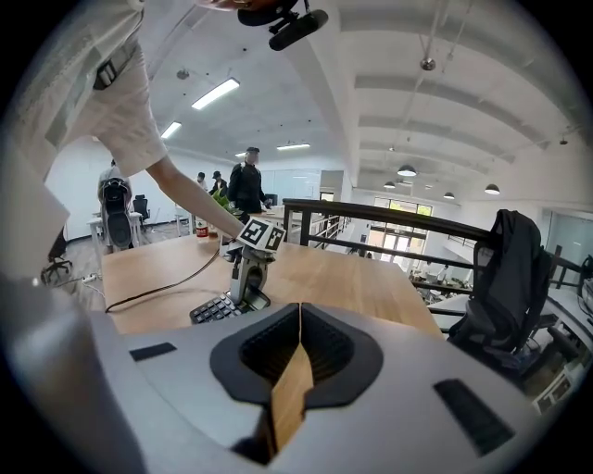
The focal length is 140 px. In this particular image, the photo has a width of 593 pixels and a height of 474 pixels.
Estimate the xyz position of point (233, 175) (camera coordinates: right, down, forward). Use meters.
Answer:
(-0.985, -0.885, 1.841)

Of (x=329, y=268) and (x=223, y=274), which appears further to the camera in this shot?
(x=329, y=268)

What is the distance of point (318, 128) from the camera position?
402.4 centimetres

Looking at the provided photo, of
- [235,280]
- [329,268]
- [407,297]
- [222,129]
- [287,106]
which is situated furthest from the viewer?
[222,129]

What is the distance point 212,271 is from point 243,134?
241.38 inches

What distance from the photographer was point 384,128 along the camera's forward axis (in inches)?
126.19

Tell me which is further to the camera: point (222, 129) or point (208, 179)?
point (208, 179)

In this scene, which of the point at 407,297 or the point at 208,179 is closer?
the point at 407,297

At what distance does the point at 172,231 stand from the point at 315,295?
5.291 meters

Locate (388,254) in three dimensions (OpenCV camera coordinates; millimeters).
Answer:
(532, 110, 763)

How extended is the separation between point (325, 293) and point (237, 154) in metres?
7.276

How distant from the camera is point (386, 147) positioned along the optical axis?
423.0 centimetres

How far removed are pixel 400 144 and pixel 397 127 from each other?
44.25 inches

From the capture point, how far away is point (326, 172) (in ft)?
16.700

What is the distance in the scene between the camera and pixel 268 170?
570.7 centimetres

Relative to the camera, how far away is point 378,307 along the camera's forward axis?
1.149 ft

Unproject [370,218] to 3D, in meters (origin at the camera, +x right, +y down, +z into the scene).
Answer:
(0.392, -0.101, 0.740)

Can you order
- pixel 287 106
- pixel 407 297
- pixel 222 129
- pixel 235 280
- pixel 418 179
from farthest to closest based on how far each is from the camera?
pixel 418 179 > pixel 222 129 > pixel 287 106 > pixel 407 297 > pixel 235 280

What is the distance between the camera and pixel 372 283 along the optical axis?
1.561ft

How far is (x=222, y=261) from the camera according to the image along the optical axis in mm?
519

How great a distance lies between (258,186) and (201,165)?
16.151ft

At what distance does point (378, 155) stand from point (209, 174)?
7.262m

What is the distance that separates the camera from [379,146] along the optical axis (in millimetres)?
4316
